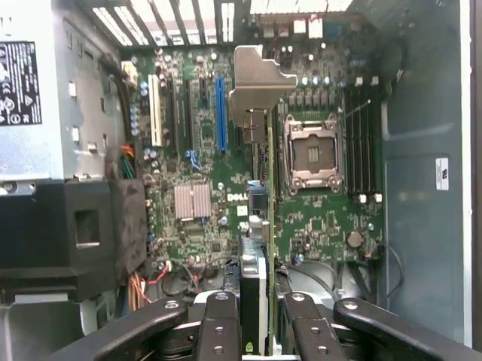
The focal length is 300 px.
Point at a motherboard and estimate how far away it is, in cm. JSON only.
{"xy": [198, 168], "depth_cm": 38.7}
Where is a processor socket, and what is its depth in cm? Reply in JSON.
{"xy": [313, 159], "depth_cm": 38.9}
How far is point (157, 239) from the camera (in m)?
0.390
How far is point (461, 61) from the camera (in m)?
0.240
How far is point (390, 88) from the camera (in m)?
0.367
